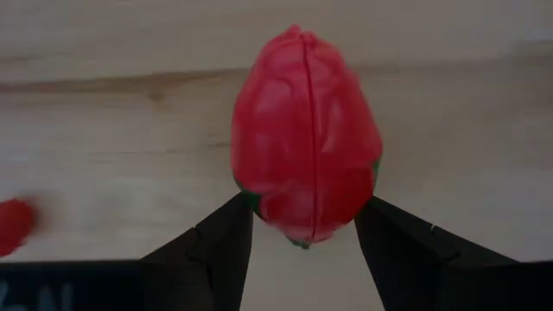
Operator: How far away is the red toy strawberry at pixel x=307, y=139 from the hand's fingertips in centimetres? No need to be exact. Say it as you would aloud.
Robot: four centimetres
